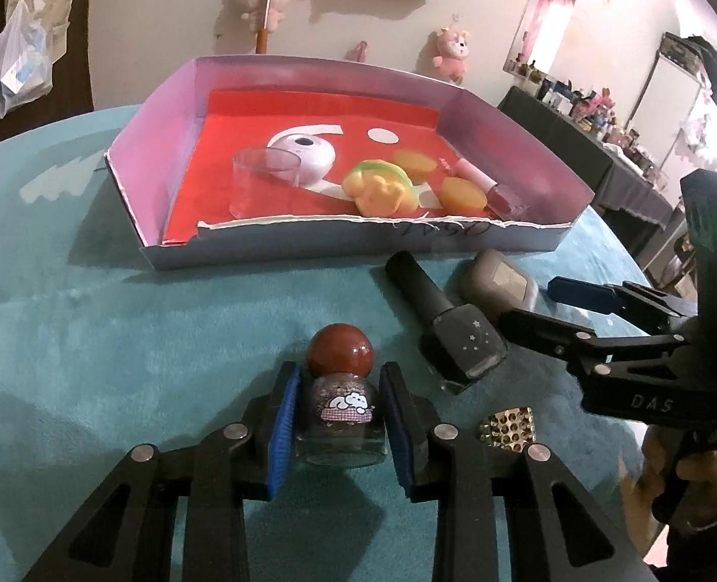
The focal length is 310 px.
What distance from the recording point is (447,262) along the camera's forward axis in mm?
185

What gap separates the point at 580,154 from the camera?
88.1 cm

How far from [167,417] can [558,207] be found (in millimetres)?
309

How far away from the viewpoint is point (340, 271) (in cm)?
16.1

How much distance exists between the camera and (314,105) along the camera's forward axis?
27.0 centimetres

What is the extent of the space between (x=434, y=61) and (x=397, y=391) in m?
1.289

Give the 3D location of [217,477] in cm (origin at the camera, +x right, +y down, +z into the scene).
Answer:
(-3.1, 4.2, 5.7)

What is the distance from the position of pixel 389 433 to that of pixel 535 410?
3.77 inches

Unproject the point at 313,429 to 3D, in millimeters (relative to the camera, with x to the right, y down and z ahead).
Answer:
(-14, 43, 91)

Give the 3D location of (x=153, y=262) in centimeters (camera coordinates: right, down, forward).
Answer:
(-9.6, -1.4, 12.5)

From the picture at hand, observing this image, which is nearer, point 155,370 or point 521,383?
point 155,370

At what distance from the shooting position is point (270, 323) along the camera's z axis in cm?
13.3

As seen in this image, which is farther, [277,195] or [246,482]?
[277,195]

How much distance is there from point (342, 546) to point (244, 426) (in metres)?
0.059

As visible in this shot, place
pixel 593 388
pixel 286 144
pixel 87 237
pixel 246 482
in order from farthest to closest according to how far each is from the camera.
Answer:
pixel 286 144, pixel 87 237, pixel 593 388, pixel 246 482

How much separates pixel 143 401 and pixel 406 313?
0.412ft

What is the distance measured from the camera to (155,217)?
135 mm

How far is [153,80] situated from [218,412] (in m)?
1.263

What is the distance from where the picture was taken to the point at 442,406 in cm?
12.8

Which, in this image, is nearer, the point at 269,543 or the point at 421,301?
the point at 269,543

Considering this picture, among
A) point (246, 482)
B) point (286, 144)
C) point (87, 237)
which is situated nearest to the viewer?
point (246, 482)

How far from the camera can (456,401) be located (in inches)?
5.15

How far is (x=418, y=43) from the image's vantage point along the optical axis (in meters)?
0.902
